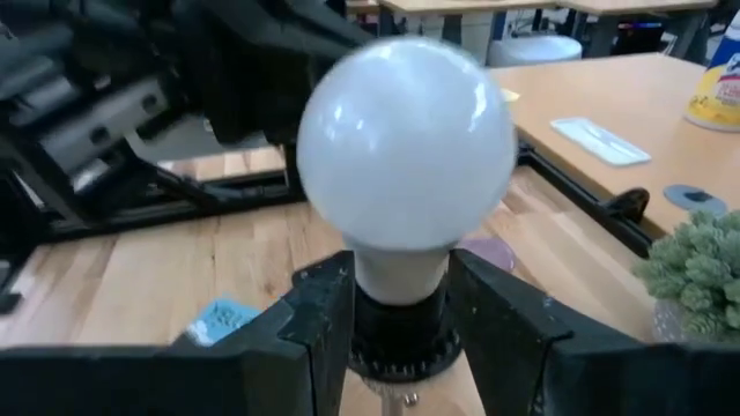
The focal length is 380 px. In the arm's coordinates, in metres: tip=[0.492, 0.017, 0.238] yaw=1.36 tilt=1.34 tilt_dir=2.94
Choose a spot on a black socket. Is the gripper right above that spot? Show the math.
Black socket: pixel (398, 335)
Where the gripper would land: (405, 270)
Error right in the image ≈ -0.003 m
Error up in the image ≈ -0.007 m
Image right, in the arm's axes = (cos(yaw), sin(yaw)) = (cos(1.36), sin(1.36)) = (0.209, 0.978)
Image up, in the arm's axes = (-sin(yaw), cos(yaw)) = (-0.978, 0.209)
Move = error right · image right + error up · image up = -0.003 · (0.209, 0.978) + (-0.007) · (-0.978, 0.209) = (0.006, -0.004) m
New position = tip + move = (0.492, 0.017) + (0.006, -0.004) = (0.498, 0.013) m
Distance to move = √(0.006² + (-0.004)²) = 0.007 m
Lined up (within 0.02 m)? 0.007 < 0.02, so yes
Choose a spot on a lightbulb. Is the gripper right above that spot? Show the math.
Lightbulb: pixel (404, 146)
Where the gripper would land: (405, 270)
Error right in the image ≈ -0.001 m
Error up in the image ≈ -0.009 m, ignoring height (the point only appears above the landing spot because of the viewpoint)
Image right, in the arm's axes = (cos(yaw), sin(yaw)) = (cos(1.36), sin(1.36)) = (0.209, 0.978)
Image up, in the arm's axes = (-sin(yaw), cos(yaw)) = (-0.978, 0.209)
Move = error right · image right + error up · image up = -0.001 · (0.209, 0.978) + (-0.009) · (-0.978, 0.209) = (0.009, -0.003) m
New position = tip + move = (0.492, 0.017) + (0.009, -0.003) = (0.501, 0.014) m
Distance to move = √(0.009² + (-0.003)²) = 0.009 m
Lined up (within 0.02 m)? 0.009 < 0.02, so yes
